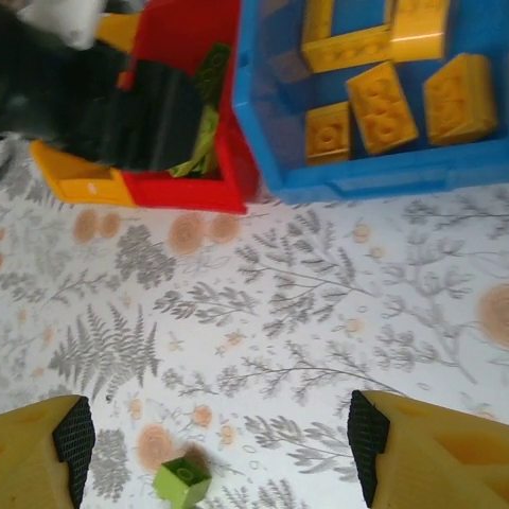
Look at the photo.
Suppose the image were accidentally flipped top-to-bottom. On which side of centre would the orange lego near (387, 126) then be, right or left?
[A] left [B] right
[B] right
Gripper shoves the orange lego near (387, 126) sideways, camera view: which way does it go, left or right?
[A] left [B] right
[B] right
